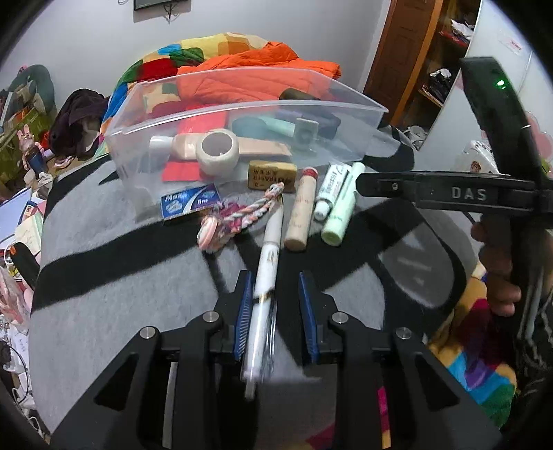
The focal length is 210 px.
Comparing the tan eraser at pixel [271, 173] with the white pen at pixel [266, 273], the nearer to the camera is the white pen.
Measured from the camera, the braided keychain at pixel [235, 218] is 143 millimeters away.
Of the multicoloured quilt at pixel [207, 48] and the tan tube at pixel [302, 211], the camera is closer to the tan tube.
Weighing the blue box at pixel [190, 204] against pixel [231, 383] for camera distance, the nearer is pixel [231, 383].
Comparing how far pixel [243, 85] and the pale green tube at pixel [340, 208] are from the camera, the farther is pixel [243, 85].
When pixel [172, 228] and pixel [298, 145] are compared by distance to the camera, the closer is pixel [172, 228].
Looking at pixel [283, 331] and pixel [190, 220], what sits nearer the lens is pixel [283, 331].
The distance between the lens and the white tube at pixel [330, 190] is 172 millimeters.
